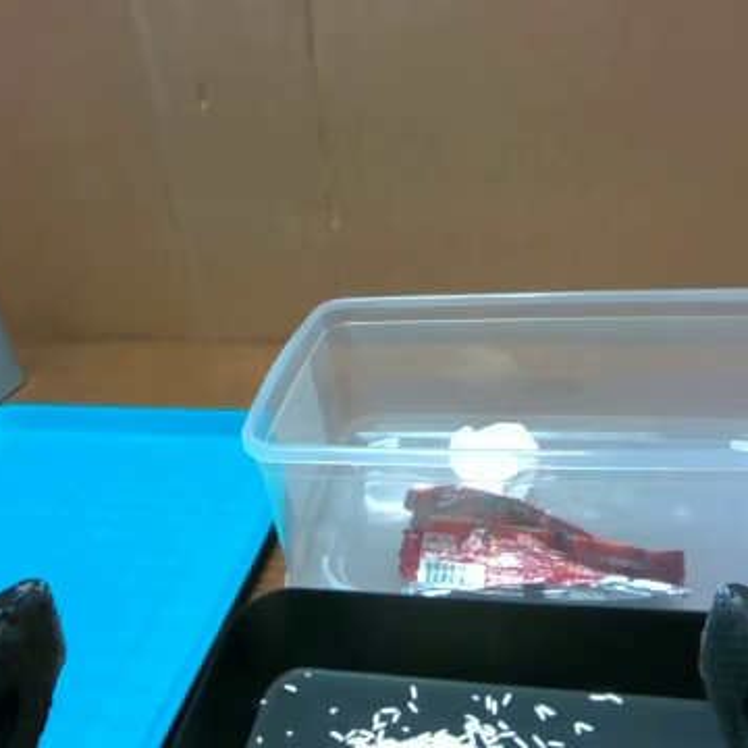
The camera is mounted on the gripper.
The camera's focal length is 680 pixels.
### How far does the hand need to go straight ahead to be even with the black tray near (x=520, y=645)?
The black tray near (x=520, y=645) is 137 millimetres ahead.

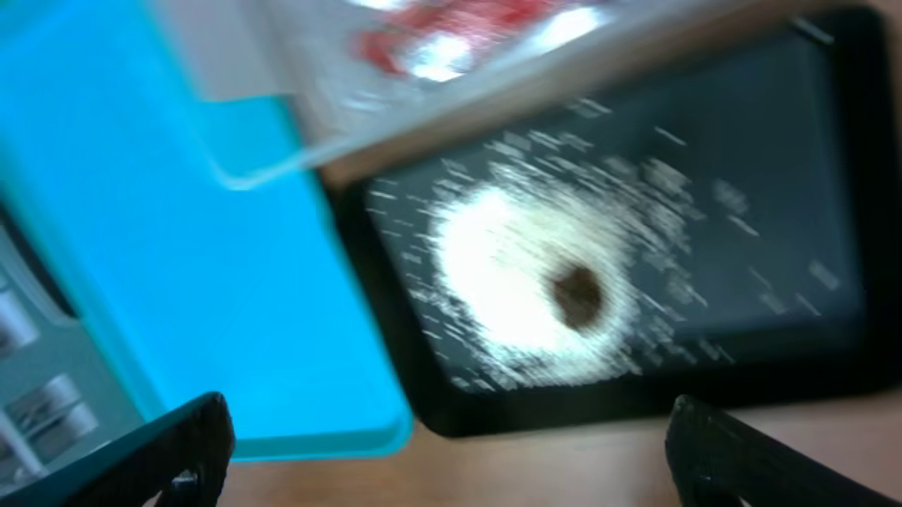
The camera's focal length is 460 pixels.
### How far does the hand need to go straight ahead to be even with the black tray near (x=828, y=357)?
The black tray near (x=828, y=357) is 127 millimetres ahead.

